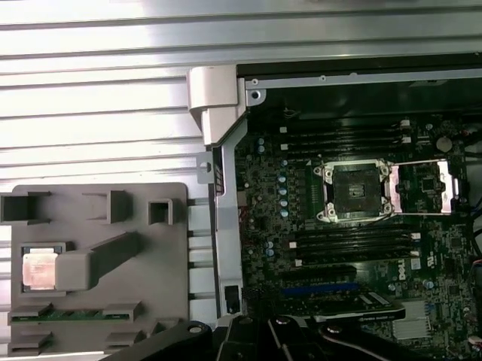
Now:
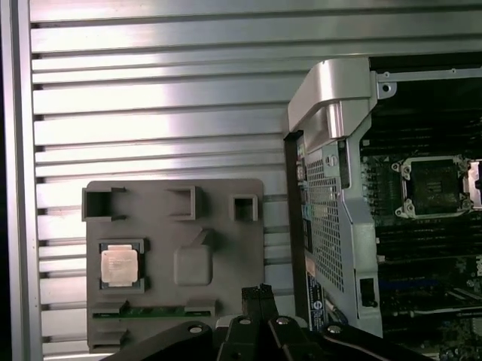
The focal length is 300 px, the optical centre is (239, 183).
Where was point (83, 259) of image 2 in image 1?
[9, 263]
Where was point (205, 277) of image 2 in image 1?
[85, 283]
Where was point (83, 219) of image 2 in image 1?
[1, 224]
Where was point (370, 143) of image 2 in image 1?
[289, 147]
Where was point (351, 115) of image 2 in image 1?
[219, 122]
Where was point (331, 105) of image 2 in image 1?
[203, 112]
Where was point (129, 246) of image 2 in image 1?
[52, 249]
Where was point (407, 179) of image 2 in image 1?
[329, 183]
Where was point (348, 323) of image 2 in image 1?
hidden
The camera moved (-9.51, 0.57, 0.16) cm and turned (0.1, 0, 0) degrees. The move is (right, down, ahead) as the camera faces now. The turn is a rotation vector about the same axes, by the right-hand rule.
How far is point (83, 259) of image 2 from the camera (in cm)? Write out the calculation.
Same point in image 1: (9, 263)
Lens distortion: small
Without the rotation = (9, 263) rotated by (-0.1, 0, 0) degrees = (9, 264)
Shift in x = 9 - 83 = -74 px
Pixels from centre = 9 - 239 = -230 px
Depth = (focal length × move right - pixels from centre × move ahead) / shift = (300 × (-9.51) - (-230) × 0.16) / (-74) = (-2853 - (-36.8)) / (-74) = -2816.2 / (-74) = 38.1 cm
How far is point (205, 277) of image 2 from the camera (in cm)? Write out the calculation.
Same point in image 1: (85, 283)
Lens distortion: small
Without the rotation = (85, 283) rotated by (-0.1, 0, 0) degrees = (85, 284)
Shift in x = 85 - 205 = -120 px
Pixels from centre = 85 - 239 = -154 px
Depth = (focal length × move right - pixels from centre × move ahead) / shift = (300 × (-9.51) - (-154) × 0.16) / (-120) = (-2853 - (-24.64)) / (-120) = -2828.36 / (-120) = 23.6 cm
